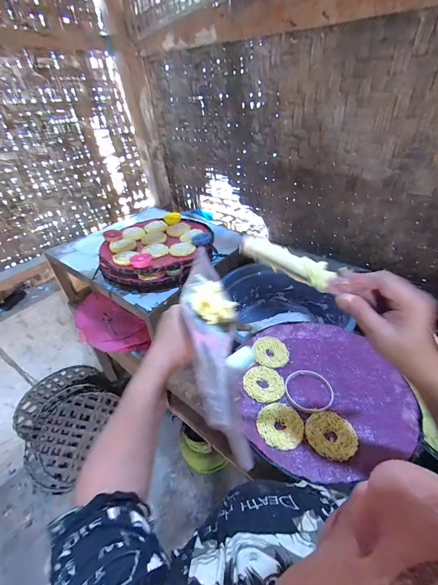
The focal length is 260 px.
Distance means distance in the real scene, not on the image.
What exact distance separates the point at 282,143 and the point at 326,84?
0.696ft

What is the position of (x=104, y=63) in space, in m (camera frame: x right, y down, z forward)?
(-0.491, -0.982, 1.135)

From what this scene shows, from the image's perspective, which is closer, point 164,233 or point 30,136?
point 164,233

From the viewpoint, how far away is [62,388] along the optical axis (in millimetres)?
1330

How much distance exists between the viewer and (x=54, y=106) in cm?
108.3

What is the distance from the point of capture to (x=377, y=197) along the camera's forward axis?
0.866m

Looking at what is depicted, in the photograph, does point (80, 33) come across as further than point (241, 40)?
Yes

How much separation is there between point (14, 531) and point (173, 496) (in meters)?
0.723

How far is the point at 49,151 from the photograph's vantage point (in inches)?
44.24

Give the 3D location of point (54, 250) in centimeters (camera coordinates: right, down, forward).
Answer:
(-61.2, -15.7, 98.2)

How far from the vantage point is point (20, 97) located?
100.0 centimetres

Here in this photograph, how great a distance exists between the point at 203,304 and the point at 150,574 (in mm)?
222

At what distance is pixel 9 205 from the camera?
3.545ft

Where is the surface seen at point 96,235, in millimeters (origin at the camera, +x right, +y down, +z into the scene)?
(-509, -236, 1099)

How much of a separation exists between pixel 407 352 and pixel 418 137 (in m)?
0.743

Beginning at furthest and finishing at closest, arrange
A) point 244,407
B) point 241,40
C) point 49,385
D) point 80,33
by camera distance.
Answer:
point 49,385 → point 80,33 → point 241,40 → point 244,407

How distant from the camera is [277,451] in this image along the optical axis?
1.422ft

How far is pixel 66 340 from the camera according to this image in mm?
1283

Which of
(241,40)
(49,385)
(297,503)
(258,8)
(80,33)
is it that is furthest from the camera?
(49,385)

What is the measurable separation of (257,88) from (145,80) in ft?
1.838

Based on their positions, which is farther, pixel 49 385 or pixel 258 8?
pixel 49 385

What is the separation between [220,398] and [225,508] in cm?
16.0

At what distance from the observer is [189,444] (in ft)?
3.860
